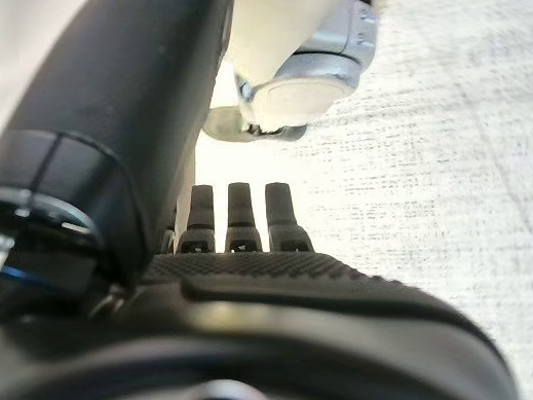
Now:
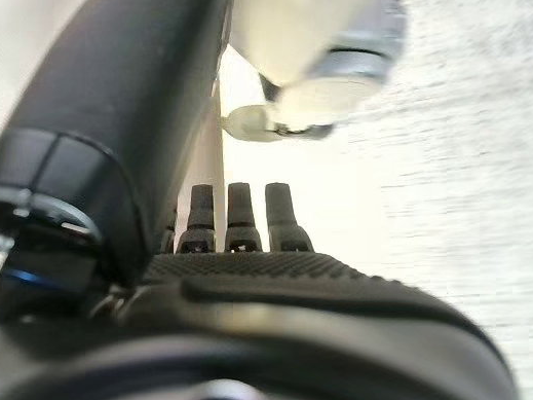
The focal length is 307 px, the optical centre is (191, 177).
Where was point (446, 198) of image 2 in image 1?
[409, 203]
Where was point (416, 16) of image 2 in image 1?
[389, 25]
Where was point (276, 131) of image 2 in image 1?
[250, 131]
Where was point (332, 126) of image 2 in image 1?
[303, 128]
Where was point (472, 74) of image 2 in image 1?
[440, 83]
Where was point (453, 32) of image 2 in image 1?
[423, 42]
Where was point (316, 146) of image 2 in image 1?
[289, 147]
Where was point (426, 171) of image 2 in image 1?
[391, 175]
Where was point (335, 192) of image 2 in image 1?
[304, 192]
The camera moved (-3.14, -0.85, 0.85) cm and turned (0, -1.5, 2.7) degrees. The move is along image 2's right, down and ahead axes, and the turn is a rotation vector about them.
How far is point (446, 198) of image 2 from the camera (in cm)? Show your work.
Match in image 1: (409, 203)
Lens distortion: small
Corrected for the turn = (409, 203) rotated by (0, 1.5, -2.7) degrees = (422, 193)
Parallax in x = 422 - 446 = -24 px
Pixels from centre = 422 - 191 = 231 px
Depth = (focal length * move right - pixels from centre * move ahead) / parallax = (307 * (-3.14) - 231 * 0.85) / (-24) = (-963.98 - 196.35) / (-24) = -1160.33 / (-24) = 48.3 cm
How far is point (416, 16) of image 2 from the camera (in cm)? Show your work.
Match in image 1: (389, 25)
Lens distortion: small
Corrected for the turn = (389, 25) rotated by (0, 1.5, -2.7) degrees = (393, 13)
Parallax in x = 393 - 416 = -23 px
Pixels from centre = 393 - 191 = 202 px
Depth = (focal length * move right - pixels from centre * move ahead) / parallax = (307 * (-3.14) - 202 * 0.85) / (-23) = (-963.98 - 171.7) / (-23) = -1135.68 / (-23) = 49.4 cm
